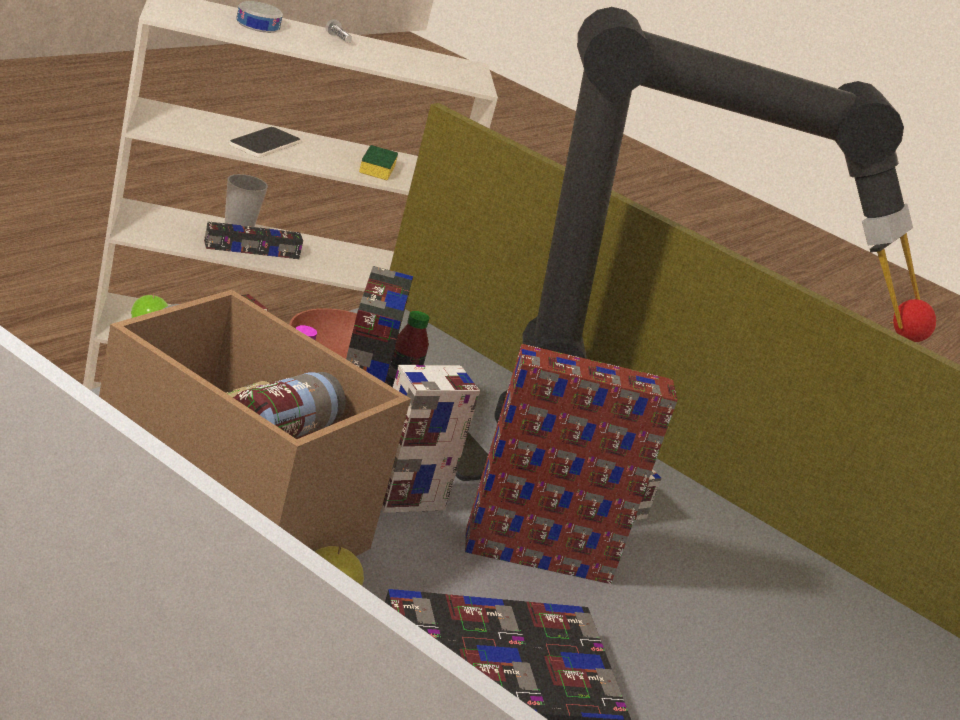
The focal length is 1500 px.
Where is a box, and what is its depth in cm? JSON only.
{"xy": [430, 436], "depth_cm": 191.7}
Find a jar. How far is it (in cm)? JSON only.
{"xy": [298, 402], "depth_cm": 173.1}
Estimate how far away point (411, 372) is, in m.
1.906
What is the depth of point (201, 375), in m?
1.925
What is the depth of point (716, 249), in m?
2.127
